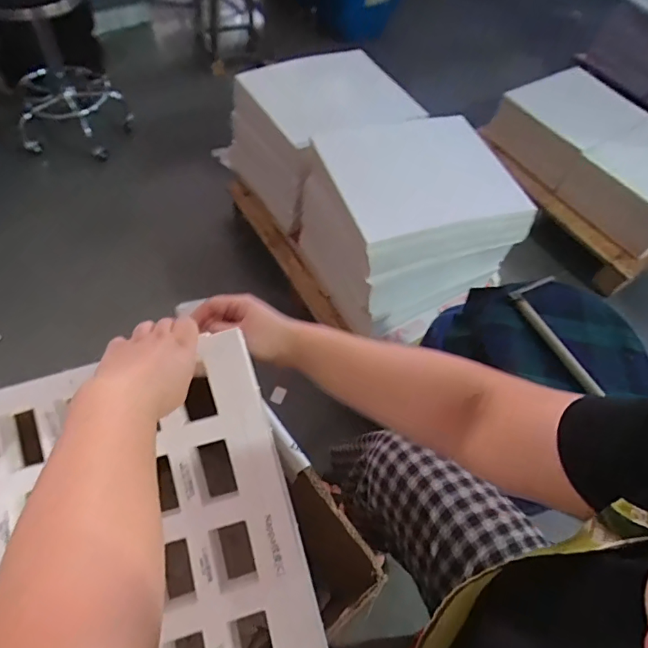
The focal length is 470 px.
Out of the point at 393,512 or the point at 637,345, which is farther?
the point at 637,345

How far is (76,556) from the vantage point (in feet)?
0.733

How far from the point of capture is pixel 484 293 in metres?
0.837

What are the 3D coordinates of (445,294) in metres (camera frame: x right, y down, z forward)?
(0.312, -0.075, 1.207)

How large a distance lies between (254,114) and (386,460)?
40.71 inches

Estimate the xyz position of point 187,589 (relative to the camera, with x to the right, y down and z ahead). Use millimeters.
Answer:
(-135, 263, 466)

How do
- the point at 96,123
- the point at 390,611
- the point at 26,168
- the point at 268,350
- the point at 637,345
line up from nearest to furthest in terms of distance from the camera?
the point at 268,350 → the point at 637,345 → the point at 390,611 → the point at 26,168 → the point at 96,123

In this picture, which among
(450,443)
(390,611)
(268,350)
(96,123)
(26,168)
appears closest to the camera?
(450,443)

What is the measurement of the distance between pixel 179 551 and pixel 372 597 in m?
0.206

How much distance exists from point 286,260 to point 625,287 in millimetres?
1084

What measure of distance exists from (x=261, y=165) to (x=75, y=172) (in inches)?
32.72

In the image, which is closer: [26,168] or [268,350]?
[268,350]

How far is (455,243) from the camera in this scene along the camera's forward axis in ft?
3.407

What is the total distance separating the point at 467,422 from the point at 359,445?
385 mm

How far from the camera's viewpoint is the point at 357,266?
1030mm

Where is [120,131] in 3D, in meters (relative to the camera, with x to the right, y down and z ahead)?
(-0.782, -0.742, 1.805)

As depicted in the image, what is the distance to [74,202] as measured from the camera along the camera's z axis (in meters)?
1.701

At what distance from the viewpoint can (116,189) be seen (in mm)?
1764

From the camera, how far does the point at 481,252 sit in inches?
43.08

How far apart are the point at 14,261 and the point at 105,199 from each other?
381mm

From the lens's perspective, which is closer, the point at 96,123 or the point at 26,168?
the point at 26,168

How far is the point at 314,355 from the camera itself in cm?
49.3

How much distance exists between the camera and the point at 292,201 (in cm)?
132.2
